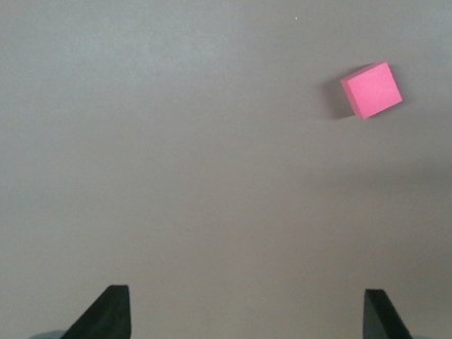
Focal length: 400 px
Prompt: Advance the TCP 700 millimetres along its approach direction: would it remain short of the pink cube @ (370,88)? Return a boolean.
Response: false

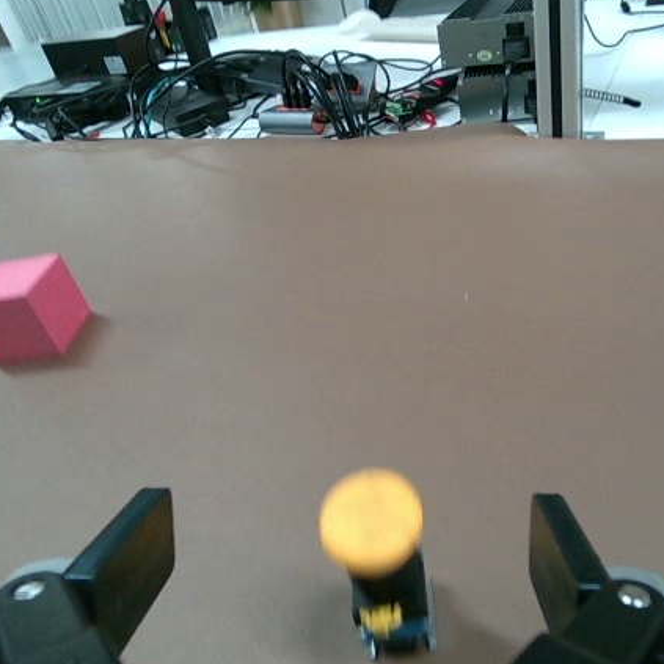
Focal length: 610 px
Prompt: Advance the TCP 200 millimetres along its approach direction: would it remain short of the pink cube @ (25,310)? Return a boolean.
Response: true

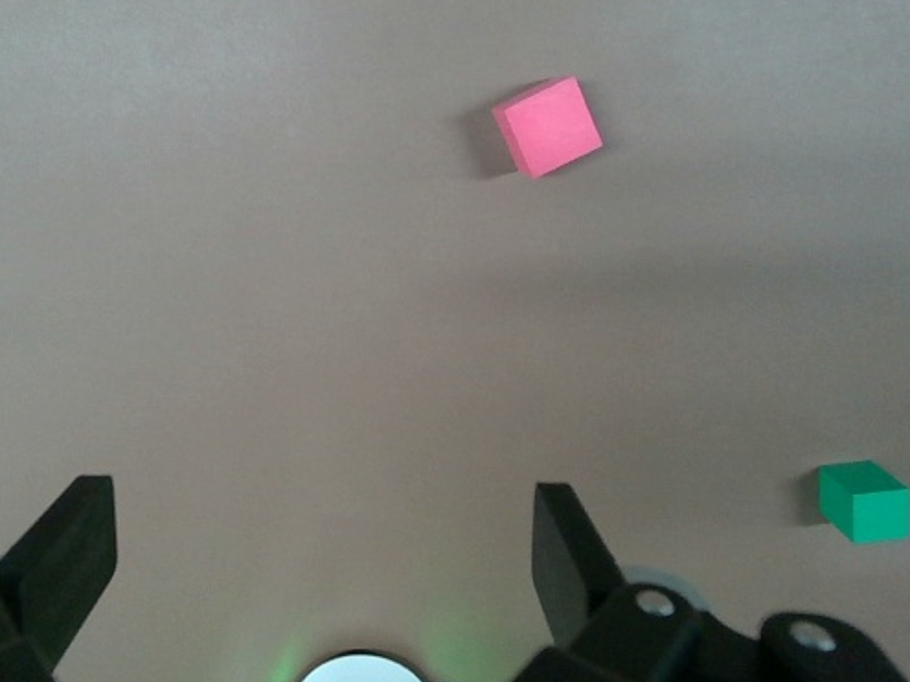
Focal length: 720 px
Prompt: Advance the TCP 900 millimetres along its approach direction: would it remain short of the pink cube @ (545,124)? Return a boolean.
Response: false

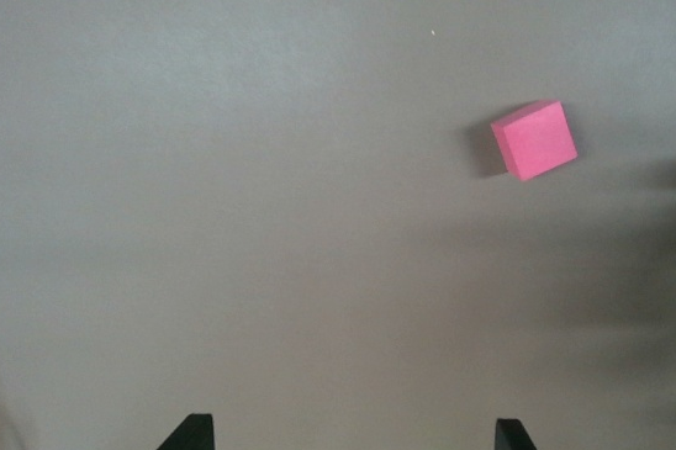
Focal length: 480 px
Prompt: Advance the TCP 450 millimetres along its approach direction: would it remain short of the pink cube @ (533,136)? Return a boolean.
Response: false

